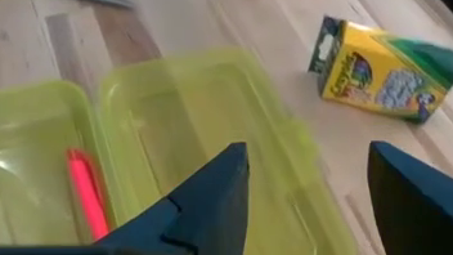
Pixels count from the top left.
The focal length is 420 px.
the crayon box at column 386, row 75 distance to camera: 34cm
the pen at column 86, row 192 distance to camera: 31cm
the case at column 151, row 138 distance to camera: 34cm
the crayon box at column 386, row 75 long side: 12cm
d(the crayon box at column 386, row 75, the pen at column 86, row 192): 25cm
